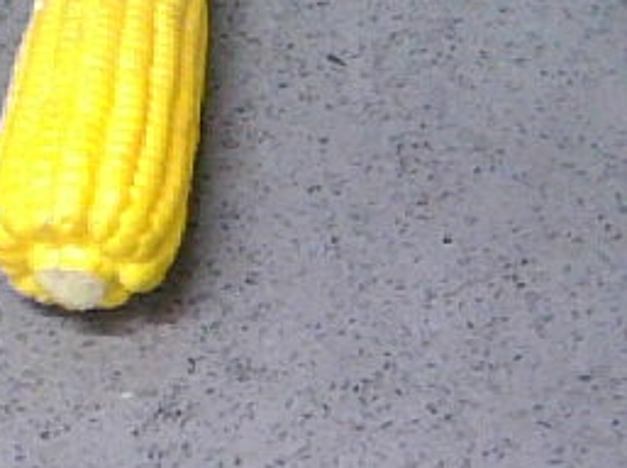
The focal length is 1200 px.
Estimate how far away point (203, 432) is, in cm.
29.8
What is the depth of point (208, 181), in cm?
34.3
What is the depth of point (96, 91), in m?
0.298
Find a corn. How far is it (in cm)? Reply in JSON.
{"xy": [89, 179], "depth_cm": 28.5}
